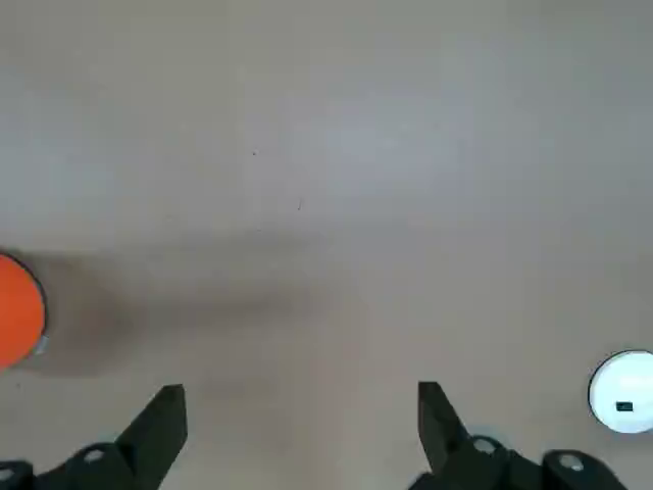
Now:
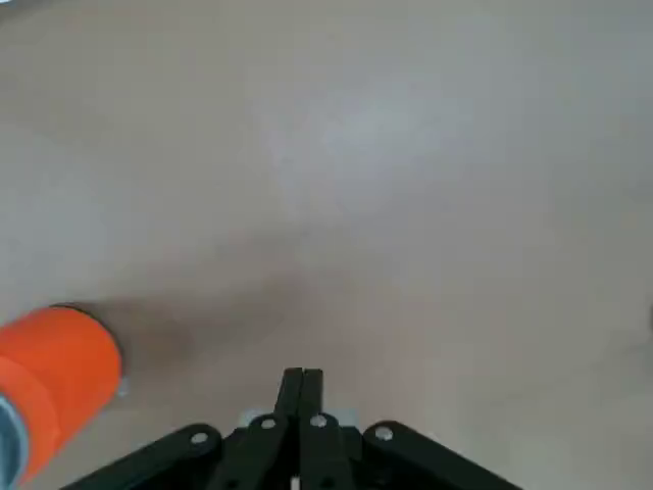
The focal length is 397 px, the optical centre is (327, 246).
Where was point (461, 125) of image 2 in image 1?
[437, 159]
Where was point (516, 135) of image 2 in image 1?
[489, 181]
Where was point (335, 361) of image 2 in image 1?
[263, 367]
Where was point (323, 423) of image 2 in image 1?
on the gripper
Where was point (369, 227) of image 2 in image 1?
[325, 239]
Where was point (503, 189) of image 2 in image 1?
[466, 231]
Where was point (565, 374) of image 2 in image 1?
[491, 428]
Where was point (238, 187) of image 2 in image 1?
[202, 171]
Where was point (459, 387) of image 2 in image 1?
[383, 419]
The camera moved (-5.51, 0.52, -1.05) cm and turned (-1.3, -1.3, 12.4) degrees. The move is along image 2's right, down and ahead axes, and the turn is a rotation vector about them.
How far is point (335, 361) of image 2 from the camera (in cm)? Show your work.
In image 1: (263, 367)
Lens distortion: small
Corrected for the turn = (263, 367) rotated by (1.3, 1.3, -12.4) degrees = (299, 367)
Disparity in x = 299 − 335 = -36 px
Pixels from centre = 299 − 327 = -28 px
Depth = (focal length × move right − pixels from centre × move ahead) / disparity = (397 × (-5.51) − (-28) × (-1.05)) / (-36) = (-2187.47 − 29.4) / (-36) = -2216.87 / (-36) = 61.6 cm
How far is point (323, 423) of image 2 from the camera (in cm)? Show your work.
In image 1: it moves with the camera, so can't triangulate
Depth ≈ 10.6 cm
